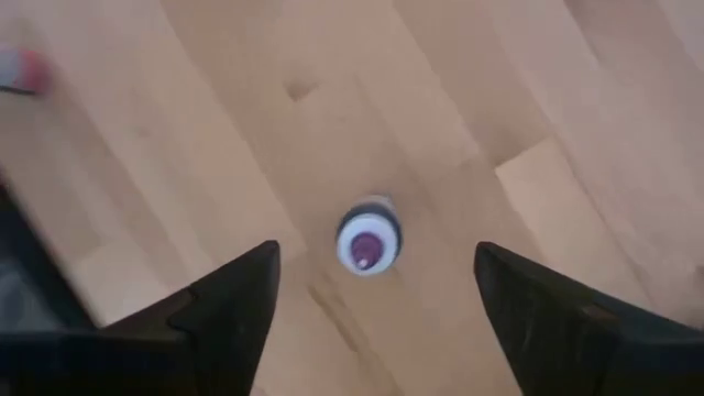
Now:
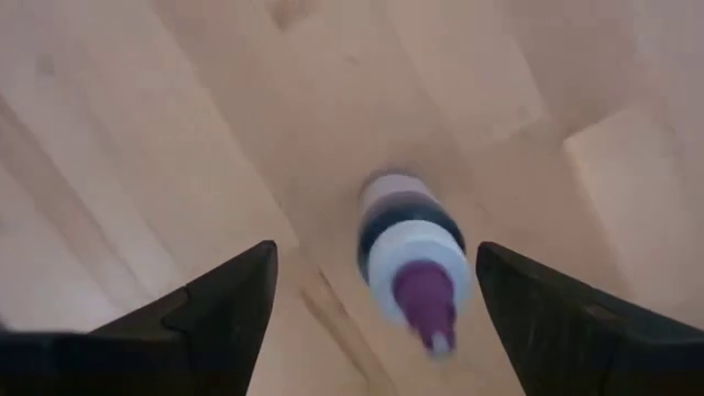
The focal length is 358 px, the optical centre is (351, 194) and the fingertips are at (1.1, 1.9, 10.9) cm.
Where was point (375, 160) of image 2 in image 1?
[358, 186]
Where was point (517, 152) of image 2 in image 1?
[461, 178]
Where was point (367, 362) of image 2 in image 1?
[362, 345]
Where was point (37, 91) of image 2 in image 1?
[135, 146]
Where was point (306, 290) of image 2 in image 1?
[313, 285]
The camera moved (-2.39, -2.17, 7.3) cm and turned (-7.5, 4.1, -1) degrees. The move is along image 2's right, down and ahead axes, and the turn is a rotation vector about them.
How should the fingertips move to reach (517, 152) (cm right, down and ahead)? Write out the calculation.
Same point in image 1: (461, 178)
Lens distortion: small
With the camera's turn undone = (461, 178) rotated by (7.5, -4.1, 1) degrees = (435, 133)
Parallax in x = 435 - 517 = -82 px
Pixels from centre = 435 - 351 = 84 px
Depth = (focal length × move right - pixels from centre × move ahead) / parallax = (358 × (-2.39) - 84 × 7.3) / (-82) = (-855.62 - 613.2) / (-82) = -1468.82 / (-82) = 17.9 cm
Right of the camera = (x - centre x) × depth / focal length = (517 - 351) × 17.9 / 358 = 8.3 cm
Down from the camera = (y - centre y) × depth / focal length = (152 - 194) × 17.9 / 358 = -2.1 cm
From the fingertips = (right, down, depth) - fingertips = (8.3, -2.1, 17.9) - (1.1, 1.9, 10.9) = (7.2, -4.0, 7.0) cm
Between the fingers? no
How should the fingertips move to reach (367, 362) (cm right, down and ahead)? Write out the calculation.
Same point in image 1: (362, 345)
Lens distortion: small
With the camera's turn undone = (362, 345) rotated by (7.5, -4.1, 1) degrees = (334, 292)
Parallax in y = 292 - 362 = -70 px
Pixels from centre = 292 - 194 = 98 px
Depth = (focal length × move down - pixels from centre × move ahead) / parallax = (358 × (-2.17) - 98 × 7.3) / (-70) = (-776.86 - 715.4) / (-70) = -1492.26 / (-70) = 21.3 cm
Right of the camera = (x - centre x) × depth / focal length = (367 - 351) × 21.3 / 358 = 1.0 cm
Down from the camera = (y - centre y) × depth / focal length = (362 - 194) × 21.3 / 358 = 10.0 cm
From the fingertips = (right, down, depth) - fingertips = (1.0, 10.0, 21.3) - (1.1, 1.9, 10.9) = (-0.1, 8.1, 10.4) cm
Between the fingers? no
